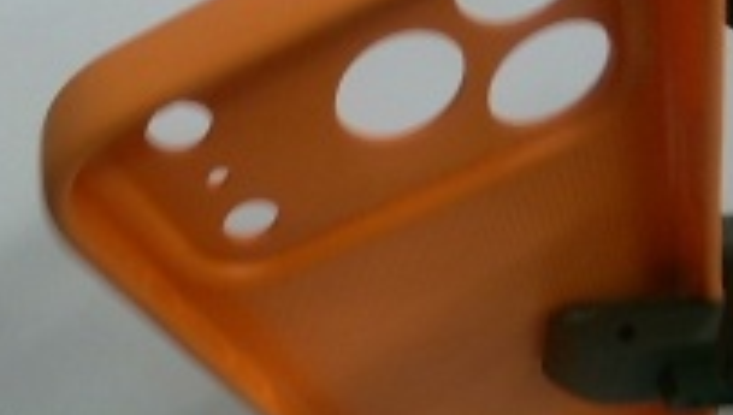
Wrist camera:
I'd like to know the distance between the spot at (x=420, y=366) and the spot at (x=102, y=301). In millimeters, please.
111 millimeters
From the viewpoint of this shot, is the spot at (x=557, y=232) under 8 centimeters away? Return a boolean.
false
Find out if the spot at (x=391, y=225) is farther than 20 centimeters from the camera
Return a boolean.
false
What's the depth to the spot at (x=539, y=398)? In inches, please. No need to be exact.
6 inches
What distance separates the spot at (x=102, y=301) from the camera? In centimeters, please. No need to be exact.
22 centimeters
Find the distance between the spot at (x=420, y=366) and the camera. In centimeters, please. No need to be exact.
14 centimeters
